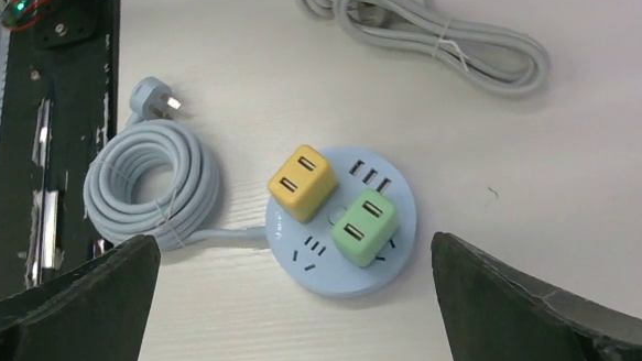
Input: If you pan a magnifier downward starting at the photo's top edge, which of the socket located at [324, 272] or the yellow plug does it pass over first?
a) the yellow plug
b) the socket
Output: a)
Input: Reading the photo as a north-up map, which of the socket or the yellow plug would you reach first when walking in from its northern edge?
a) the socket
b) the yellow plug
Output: b)
